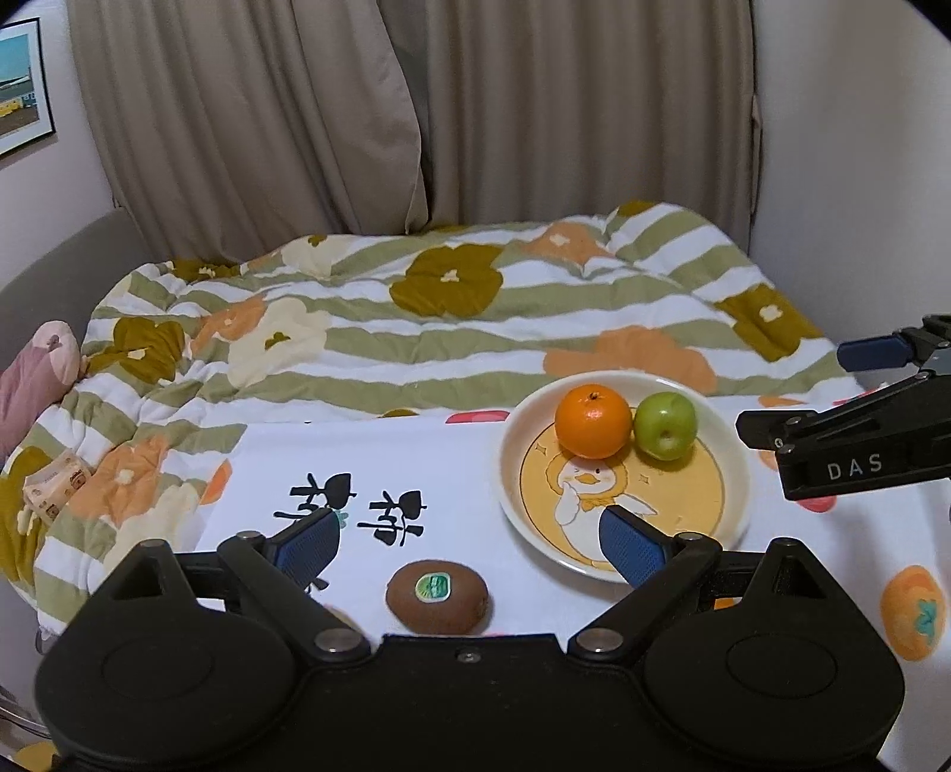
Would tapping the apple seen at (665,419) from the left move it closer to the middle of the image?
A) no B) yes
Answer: A
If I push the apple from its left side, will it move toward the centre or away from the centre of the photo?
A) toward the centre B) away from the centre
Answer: B
